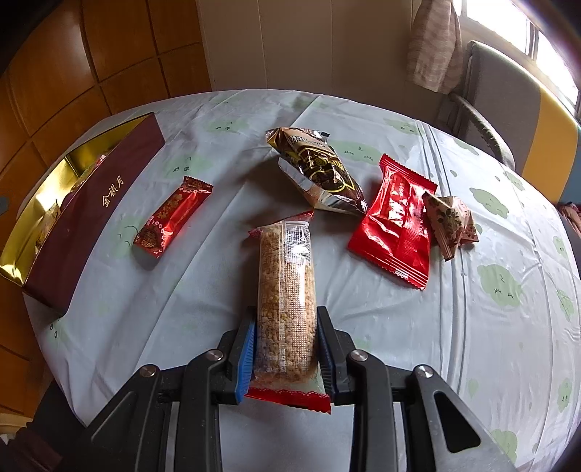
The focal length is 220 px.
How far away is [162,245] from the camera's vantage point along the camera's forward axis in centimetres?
15.3

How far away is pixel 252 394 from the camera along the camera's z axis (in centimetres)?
9.4

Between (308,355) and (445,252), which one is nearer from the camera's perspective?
(308,355)

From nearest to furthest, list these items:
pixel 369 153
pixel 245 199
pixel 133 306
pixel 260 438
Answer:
pixel 260 438
pixel 133 306
pixel 245 199
pixel 369 153

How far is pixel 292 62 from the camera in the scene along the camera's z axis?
0.899 m

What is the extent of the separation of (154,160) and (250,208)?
17.7cm

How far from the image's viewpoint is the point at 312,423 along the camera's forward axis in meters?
0.091

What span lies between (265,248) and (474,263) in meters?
0.175

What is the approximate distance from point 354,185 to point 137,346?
0.195 meters

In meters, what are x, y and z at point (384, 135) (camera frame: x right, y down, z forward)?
(0.129, -0.154, 0.242)

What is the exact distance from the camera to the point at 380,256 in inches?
5.48

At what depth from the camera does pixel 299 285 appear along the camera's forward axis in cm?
10.9

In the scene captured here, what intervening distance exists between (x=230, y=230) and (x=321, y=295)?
0.081 metres

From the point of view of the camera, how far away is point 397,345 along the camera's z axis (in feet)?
0.370

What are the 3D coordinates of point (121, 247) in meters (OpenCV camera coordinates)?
(-0.146, -0.006, 0.160)

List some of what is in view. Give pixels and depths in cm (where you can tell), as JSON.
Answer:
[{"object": "bright window", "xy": [526, 33]}, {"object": "chair", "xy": [497, 91]}, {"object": "worktop", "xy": [362, 326], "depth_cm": 12.1}]

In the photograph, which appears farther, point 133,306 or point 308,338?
point 133,306

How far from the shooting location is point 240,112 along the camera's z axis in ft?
0.951
